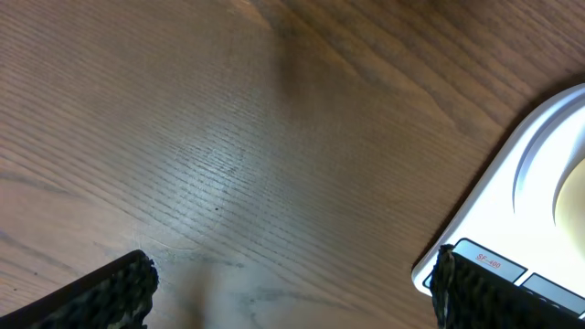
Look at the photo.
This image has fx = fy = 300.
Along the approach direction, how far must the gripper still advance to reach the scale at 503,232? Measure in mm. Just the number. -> 113
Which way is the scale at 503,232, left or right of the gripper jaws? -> right
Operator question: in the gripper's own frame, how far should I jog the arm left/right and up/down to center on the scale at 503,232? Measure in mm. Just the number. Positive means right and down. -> (163, 76)
